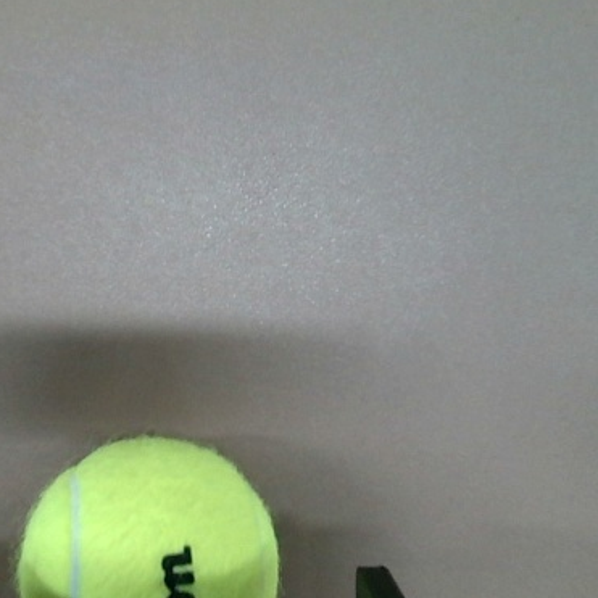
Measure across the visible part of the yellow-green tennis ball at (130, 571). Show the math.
True size ≈ 6.4 cm
Endpoints: (16, 571), (278, 571)
Size in pixels = 278 - 16 = 262 px
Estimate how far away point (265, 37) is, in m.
0.176
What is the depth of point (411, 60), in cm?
17.8
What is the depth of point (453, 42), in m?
0.178
